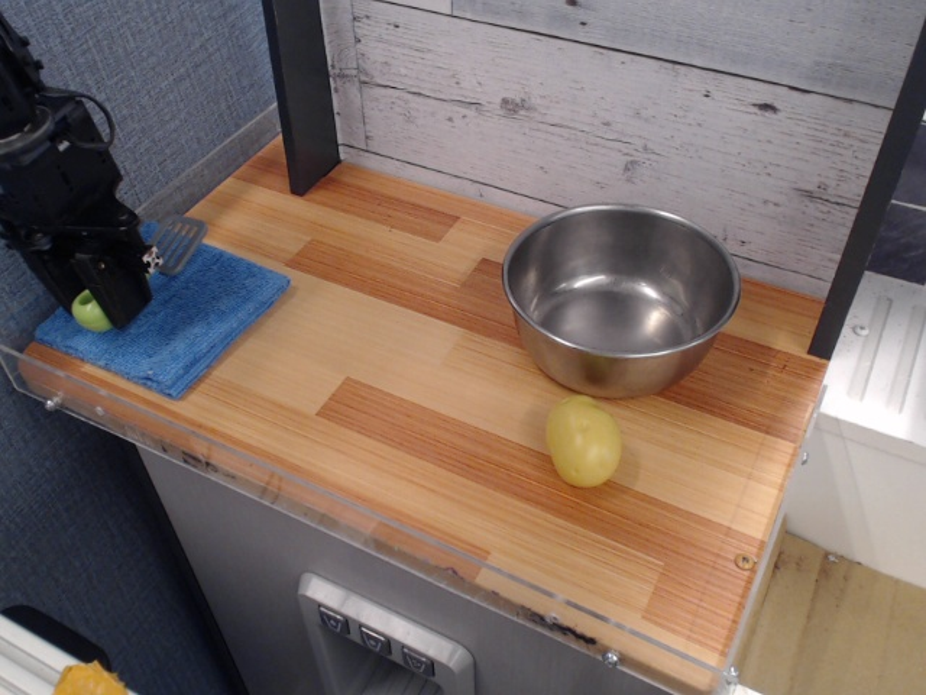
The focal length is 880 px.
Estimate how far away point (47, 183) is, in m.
0.409
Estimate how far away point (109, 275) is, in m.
0.435
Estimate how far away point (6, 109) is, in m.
0.387
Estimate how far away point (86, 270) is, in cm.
43.2
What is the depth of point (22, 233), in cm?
45.0
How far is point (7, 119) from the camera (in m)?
0.390
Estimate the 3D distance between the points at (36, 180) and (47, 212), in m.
0.017
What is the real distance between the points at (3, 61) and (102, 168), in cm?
6.9
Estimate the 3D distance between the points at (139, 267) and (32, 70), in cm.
9.8
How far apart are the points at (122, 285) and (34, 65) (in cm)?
11.2
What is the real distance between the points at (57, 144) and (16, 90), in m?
0.032
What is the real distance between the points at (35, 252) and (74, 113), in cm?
7.5
